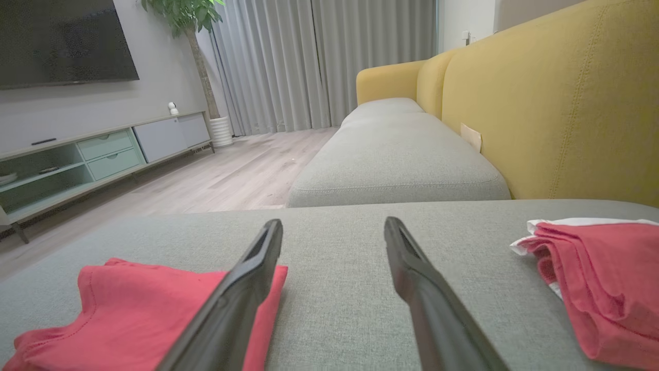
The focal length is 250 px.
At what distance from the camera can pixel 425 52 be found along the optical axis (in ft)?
10.412

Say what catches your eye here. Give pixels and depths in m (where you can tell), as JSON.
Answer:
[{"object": "low media cabinet", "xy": [103, 155], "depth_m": 1.834}, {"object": "potted tree", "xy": [180, 12]}, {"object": "grey seat cushion", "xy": [396, 155], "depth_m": 0.715}, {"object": "dark wall screen", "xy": [62, 41], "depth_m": 1.763}, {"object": "yellow backrest", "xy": [566, 103], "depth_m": 0.436}]

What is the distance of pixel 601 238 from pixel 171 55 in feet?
12.528

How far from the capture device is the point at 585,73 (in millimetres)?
403

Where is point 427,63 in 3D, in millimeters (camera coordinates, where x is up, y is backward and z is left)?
(1127, -1979, -761)

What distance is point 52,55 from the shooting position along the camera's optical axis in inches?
67.18

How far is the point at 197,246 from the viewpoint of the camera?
0.374 metres

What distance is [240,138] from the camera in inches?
151.97

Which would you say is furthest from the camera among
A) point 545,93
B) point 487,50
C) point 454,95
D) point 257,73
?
point 257,73

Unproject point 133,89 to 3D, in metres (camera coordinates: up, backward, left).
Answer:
(1.150, -2.430, 1.942)

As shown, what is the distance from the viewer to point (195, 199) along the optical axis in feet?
5.508

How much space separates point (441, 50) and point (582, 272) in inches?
132.05

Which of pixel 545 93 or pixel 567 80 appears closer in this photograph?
pixel 567 80

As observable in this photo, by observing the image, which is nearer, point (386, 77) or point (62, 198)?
point (62, 198)

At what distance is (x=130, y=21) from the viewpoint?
2.375m

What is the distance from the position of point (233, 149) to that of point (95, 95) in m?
1.361

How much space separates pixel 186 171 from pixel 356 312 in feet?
8.750

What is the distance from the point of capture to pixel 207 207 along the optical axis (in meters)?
1.535
